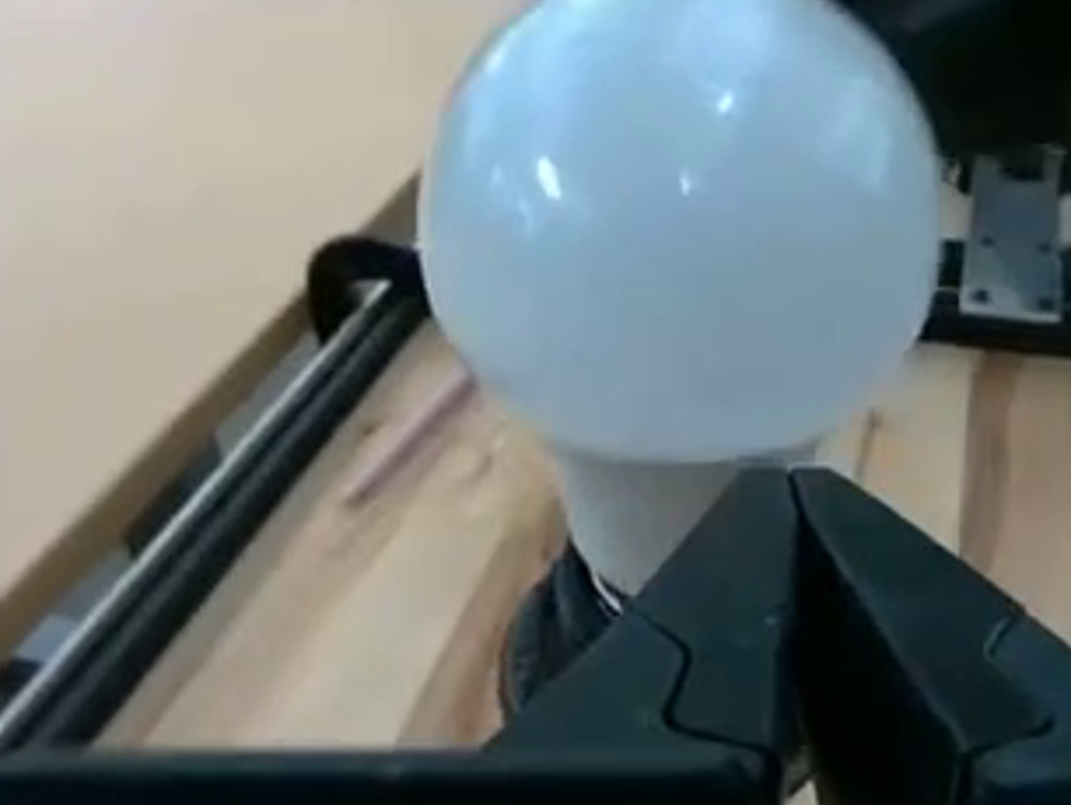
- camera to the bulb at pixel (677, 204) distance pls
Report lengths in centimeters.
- 11.7 cm
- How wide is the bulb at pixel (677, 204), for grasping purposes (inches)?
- 2.4 in
